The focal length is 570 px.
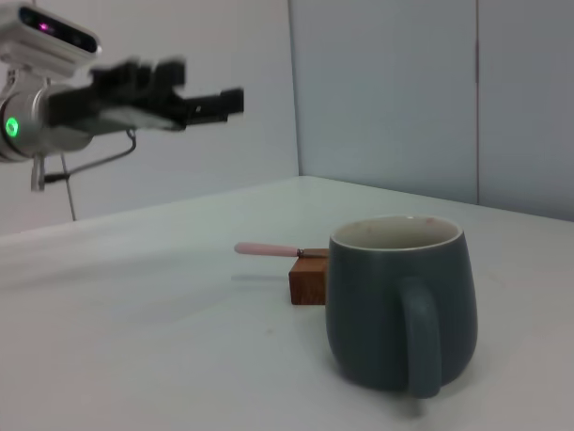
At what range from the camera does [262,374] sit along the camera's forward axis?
368 millimetres

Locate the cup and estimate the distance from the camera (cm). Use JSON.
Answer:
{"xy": [403, 311], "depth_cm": 29.5}

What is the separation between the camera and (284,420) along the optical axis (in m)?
0.32

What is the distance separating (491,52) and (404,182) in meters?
0.23

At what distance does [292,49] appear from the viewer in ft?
3.29

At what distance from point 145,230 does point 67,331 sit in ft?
1.03

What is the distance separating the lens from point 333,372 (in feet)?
1.19

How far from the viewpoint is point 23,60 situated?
0.50 metres

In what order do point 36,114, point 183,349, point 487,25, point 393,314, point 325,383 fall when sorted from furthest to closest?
1. point 487,25
2. point 36,114
3. point 183,349
4. point 325,383
5. point 393,314

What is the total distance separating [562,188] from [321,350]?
1.319ft

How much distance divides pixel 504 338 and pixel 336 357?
0.13 metres

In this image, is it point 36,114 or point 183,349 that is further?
point 36,114

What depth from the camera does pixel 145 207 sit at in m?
0.91

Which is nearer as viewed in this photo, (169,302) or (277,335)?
(277,335)

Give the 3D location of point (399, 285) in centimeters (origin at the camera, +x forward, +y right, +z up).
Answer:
(30.1, 6.0, -3.7)

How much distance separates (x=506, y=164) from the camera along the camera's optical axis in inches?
27.47

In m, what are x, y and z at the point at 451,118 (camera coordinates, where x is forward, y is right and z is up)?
(0.751, 0.217, 0.128)

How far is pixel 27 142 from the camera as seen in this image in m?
0.49
